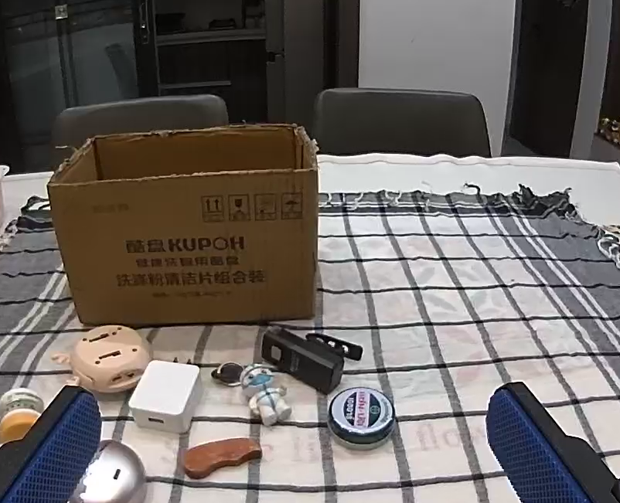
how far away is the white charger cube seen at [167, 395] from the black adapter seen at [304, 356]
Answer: 0.112 m
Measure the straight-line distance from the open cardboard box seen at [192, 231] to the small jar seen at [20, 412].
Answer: 0.201 m
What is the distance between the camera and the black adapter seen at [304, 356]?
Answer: 0.372 m
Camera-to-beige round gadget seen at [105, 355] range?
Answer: 0.352 m
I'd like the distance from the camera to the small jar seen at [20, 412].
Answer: 0.284 m
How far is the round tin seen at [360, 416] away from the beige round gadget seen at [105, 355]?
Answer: 0.205 m
